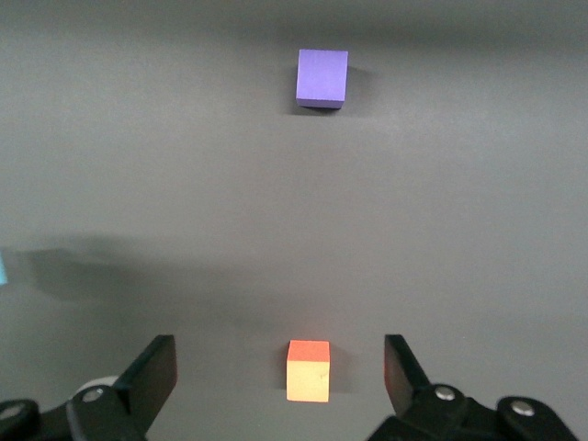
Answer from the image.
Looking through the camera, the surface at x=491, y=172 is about 501 millimetres away.
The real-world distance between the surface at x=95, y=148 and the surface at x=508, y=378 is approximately 725 millimetres.
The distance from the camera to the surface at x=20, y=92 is 531 millimetres.
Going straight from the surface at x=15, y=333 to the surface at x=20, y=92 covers 392 millimetres.
